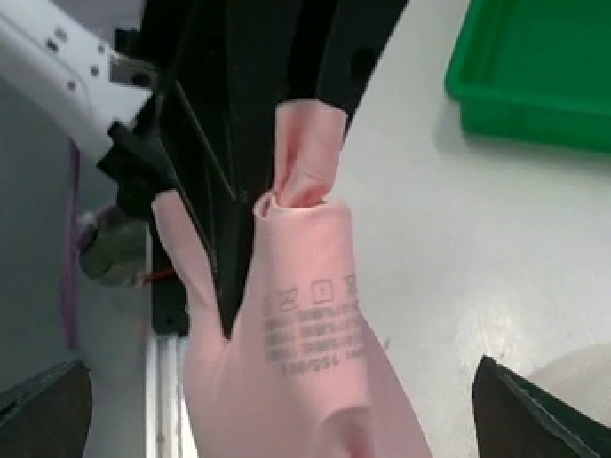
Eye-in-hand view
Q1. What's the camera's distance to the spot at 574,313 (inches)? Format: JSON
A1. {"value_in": 20.3}

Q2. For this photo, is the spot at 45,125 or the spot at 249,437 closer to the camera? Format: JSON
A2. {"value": "spot at 249,437"}

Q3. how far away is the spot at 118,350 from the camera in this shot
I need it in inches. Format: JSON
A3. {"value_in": 21.9}

